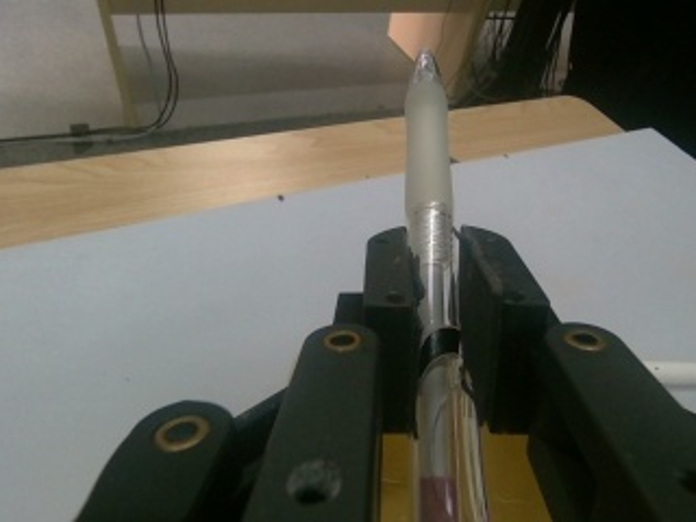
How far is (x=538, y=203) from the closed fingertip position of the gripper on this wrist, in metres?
0.289

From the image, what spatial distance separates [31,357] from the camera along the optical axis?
23.6 cm

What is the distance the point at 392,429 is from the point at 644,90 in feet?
3.794

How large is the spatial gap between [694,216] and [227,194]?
384 mm

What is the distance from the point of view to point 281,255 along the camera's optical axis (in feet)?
0.972

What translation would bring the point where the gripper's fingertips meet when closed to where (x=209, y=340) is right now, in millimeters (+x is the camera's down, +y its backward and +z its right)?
(39, -142, -90)

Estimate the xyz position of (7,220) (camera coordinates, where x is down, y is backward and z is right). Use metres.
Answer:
(-0.026, -0.317, -0.216)

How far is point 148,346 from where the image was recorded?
24.6 centimetres

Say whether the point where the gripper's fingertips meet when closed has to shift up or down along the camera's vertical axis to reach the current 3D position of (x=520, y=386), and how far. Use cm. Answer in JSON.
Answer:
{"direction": "down", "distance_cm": 1.9}

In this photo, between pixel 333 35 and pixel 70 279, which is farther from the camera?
pixel 333 35

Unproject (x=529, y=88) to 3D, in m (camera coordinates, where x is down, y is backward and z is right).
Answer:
(-0.525, -1.391, 0.552)

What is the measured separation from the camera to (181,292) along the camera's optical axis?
0.270 m

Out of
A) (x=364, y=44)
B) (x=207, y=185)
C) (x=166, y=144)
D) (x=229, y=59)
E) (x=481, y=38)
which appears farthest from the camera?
(x=364, y=44)

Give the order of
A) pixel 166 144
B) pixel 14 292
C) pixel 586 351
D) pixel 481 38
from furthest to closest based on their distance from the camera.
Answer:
pixel 481 38 > pixel 166 144 > pixel 14 292 > pixel 586 351

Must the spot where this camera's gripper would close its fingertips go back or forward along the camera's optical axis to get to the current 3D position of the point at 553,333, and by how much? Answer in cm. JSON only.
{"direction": "back", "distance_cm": 3.8}

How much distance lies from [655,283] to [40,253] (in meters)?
0.393

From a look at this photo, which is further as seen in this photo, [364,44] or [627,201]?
[364,44]

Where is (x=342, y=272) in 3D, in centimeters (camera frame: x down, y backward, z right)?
(0.7, -29.3, -0.3)

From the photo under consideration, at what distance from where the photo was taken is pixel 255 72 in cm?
176.2

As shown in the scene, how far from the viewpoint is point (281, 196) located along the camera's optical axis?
332mm

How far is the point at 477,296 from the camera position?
0.087m

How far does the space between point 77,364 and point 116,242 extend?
0.266ft

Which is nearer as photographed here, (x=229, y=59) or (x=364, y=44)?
(x=229, y=59)

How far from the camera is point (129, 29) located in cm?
134.9

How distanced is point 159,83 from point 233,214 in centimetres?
136.7

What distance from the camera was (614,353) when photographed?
0.221ft

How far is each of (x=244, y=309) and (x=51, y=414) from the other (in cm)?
9.8
